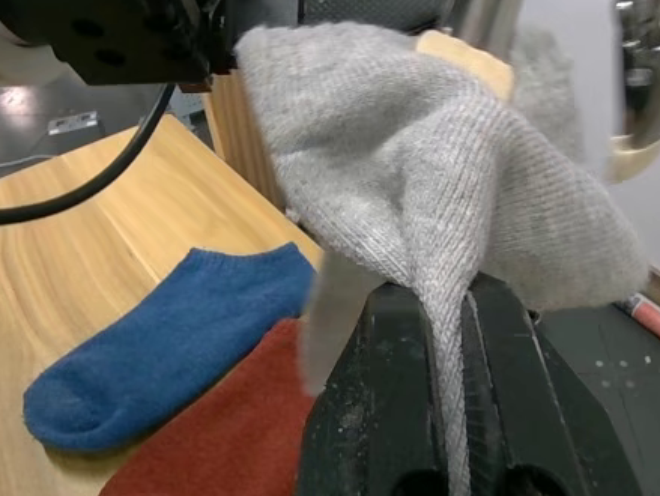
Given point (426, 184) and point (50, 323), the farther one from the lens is point (50, 323).
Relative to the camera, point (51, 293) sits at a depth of 15.4 in.
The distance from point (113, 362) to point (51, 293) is 3.6 in.
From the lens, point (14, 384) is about 13.4 in away.
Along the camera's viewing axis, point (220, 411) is 12.3 in out.
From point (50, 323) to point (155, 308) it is 2.6 in.
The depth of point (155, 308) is 14.4 in.
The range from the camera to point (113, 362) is 13.0 in.
